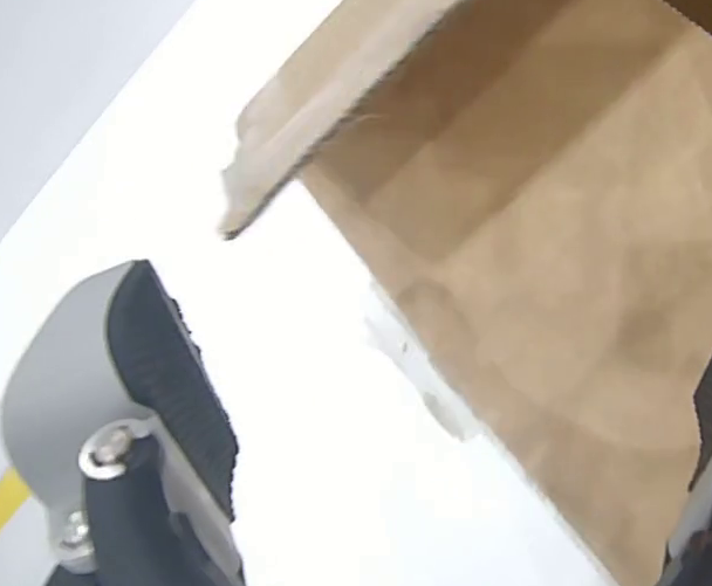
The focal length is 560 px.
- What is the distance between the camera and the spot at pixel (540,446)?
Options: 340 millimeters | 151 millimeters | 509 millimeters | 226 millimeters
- 151 millimeters
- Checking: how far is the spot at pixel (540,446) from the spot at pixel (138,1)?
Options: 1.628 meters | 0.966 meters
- 1.628 meters
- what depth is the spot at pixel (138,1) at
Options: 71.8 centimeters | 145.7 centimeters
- 145.7 centimeters
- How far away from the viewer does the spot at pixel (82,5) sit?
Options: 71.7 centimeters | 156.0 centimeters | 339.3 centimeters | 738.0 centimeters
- 156.0 centimeters
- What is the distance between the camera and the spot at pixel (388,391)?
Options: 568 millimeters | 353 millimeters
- 353 millimeters
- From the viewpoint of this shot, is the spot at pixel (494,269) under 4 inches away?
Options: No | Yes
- No
